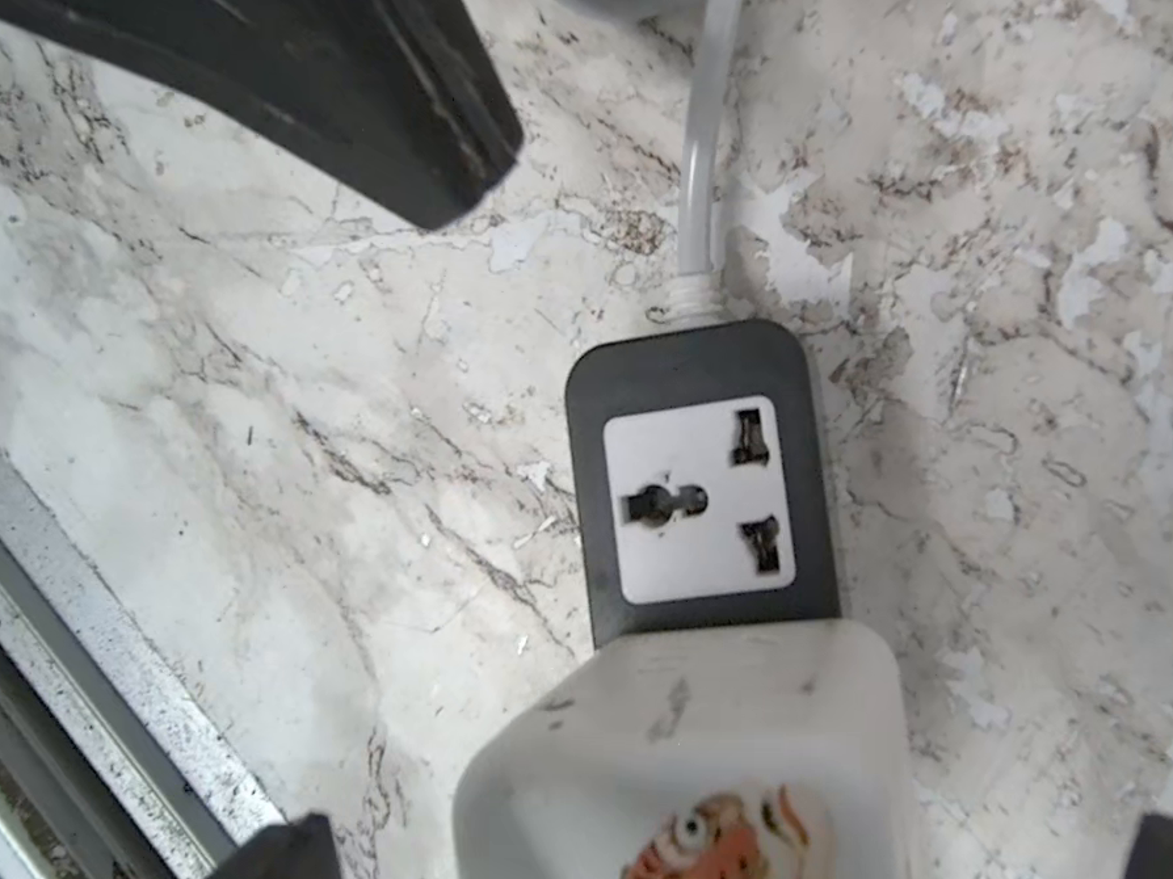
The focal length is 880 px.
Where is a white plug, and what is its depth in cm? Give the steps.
Position in the image: (703, 525)
Endpoints: (607, 510), (786, 490)
Size in pixels = √((786 - 607)² + (510 - 490)²) = 180 px
Real size ≈ 3.5 cm
Depth = focal length · real size / size in pixels = 880 · 3.5 / 180 = 17.1 cm
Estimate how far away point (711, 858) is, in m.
0.105
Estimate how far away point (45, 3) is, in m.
0.091
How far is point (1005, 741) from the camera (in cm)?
18.8
